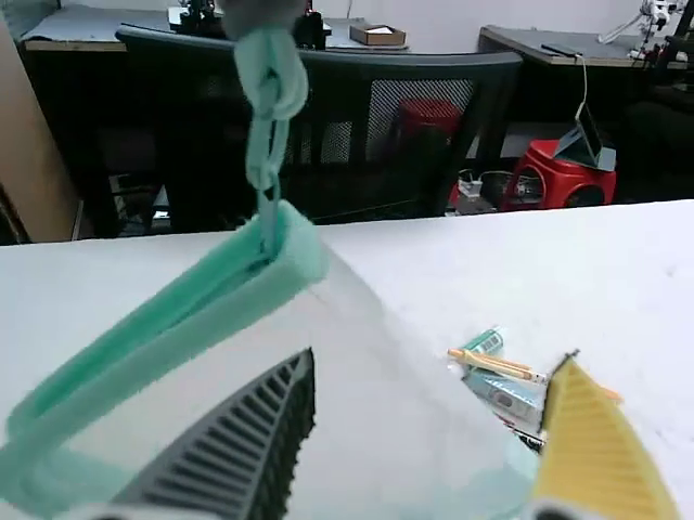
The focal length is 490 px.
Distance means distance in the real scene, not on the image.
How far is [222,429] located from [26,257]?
1.613 feet

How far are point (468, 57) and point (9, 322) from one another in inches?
21.35

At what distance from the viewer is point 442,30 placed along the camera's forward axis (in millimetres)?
2016

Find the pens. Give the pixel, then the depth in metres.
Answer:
(491, 363), 0.399 metres

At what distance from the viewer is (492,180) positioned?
84.59 inches

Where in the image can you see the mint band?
(195,304)

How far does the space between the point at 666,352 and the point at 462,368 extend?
196mm

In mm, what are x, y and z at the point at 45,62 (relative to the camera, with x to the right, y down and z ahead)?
(-780, -511, 1258)

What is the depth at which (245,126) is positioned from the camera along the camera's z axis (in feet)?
1.939

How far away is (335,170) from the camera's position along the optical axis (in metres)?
0.670

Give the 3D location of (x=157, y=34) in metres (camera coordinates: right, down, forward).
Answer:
(-0.198, -0.236, 0.511)

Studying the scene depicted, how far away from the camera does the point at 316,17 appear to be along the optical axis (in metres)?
1.149

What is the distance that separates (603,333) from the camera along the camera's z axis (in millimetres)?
453

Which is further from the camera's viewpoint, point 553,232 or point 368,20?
point 368,20

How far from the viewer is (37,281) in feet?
1.497

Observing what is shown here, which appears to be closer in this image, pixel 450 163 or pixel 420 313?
pixel 420 313

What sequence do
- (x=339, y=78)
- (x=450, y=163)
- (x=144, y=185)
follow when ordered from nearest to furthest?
1. (x=339, y=78)
2. (x=450, y=163)
3. (x=144, y=185)

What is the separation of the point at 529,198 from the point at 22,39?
5.414 feet

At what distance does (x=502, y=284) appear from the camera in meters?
0.507
